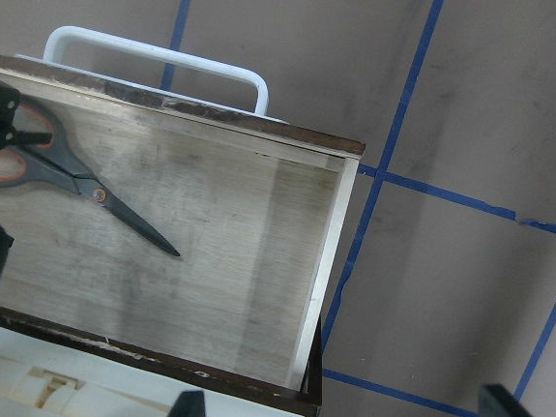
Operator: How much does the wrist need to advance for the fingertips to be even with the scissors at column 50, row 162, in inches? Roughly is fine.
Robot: About 8 inches, forward only.
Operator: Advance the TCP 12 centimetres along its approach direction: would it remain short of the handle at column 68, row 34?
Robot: Yes
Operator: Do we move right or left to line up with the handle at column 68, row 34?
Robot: From what I can see, left.
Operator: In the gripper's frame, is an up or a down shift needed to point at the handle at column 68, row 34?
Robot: It's up.
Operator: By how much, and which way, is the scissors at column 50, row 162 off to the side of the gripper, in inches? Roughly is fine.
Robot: About 9 inches to the left, I think.
